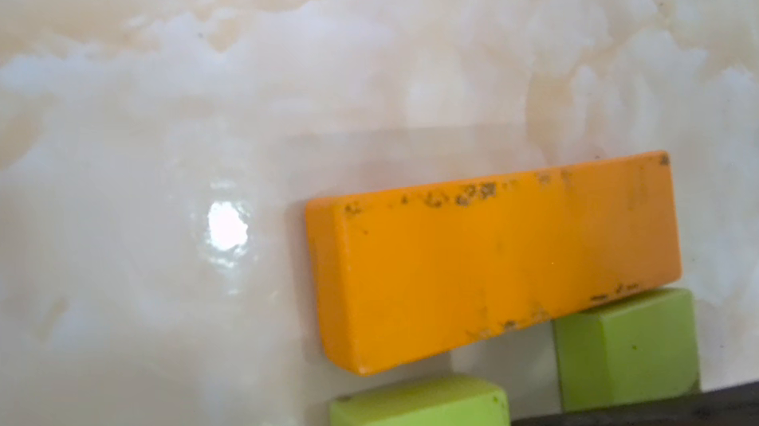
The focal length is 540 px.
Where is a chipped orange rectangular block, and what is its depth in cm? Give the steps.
Position in the image: (442, 264)
Opposite edges: (485, 178), (506, 331)
Apparent span = sqrt((506 - 485)^2 + (331 - 178)^2) = 154 px
Actual span ≈ 2.7 cm
Depth = focal length * actual span / apparent span = 540 * 2.7 / 154 = 9.5 cm
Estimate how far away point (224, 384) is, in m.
0.092
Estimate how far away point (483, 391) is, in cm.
9.5
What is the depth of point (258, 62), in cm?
9.7
